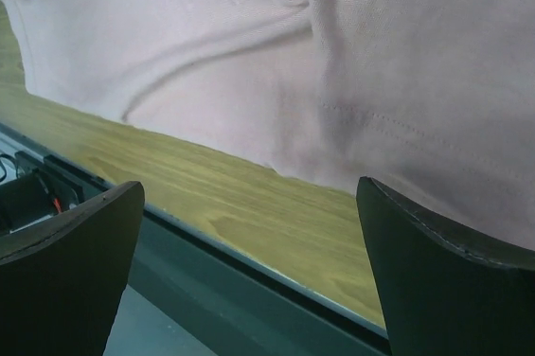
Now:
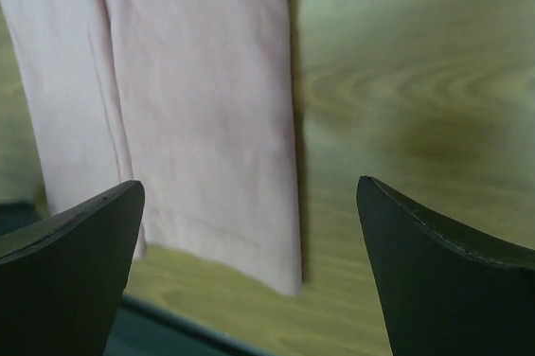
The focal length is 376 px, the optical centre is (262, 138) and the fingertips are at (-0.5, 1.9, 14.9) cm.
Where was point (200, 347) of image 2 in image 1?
[247, 279]
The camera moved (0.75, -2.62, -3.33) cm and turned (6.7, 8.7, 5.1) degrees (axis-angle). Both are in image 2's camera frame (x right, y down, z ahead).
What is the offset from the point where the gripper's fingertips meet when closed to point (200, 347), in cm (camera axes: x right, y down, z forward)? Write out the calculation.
Match in image 1: (247, 279)
Lens distortion: small, but the shift is too small to rely on once the turn is undone
Estimated depth ≈ 29.7 cm
Right of the camera ≈ -5.0 cm
Down from the camera ≈ 16.7 cm
Offset = (right, down, depth) - fingertips = (-5.0, 16.7, 29.7) - (-0.5, 1.9, 14.9) = (-4.5, 14.8, 14.8) cm
If I closed now, would that point be between the fingertips? no
